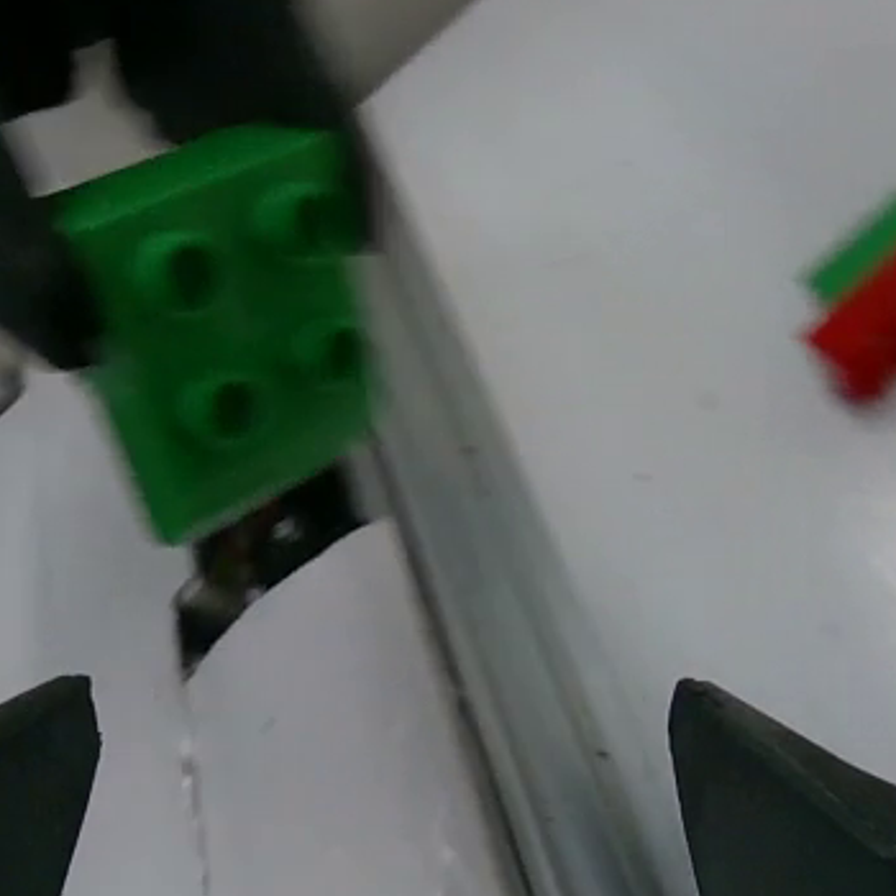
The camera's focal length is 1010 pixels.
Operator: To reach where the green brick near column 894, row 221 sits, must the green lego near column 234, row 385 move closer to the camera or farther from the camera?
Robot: farther
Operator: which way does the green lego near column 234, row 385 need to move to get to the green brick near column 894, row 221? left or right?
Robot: right
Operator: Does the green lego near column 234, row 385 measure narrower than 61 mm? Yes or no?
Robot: yes
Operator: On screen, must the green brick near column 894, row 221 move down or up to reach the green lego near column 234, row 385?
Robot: down
